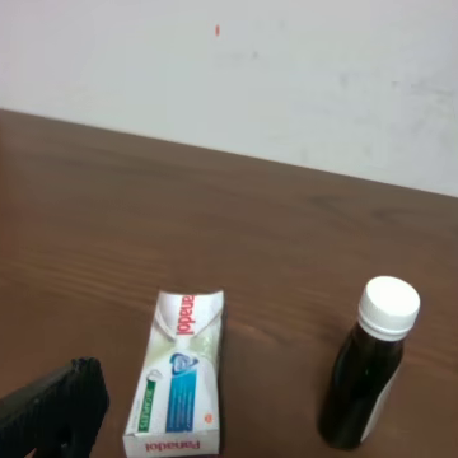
My fingers vs the white cap: how far apart, left to right? In centimeters, please. Roughly is fine. Just the number. Positive means left.
-5
gripper cam: up or down to line up with the white Panadol box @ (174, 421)?
down
Looking down from my wrist, is the white Panadol box off to my left?
Yes.
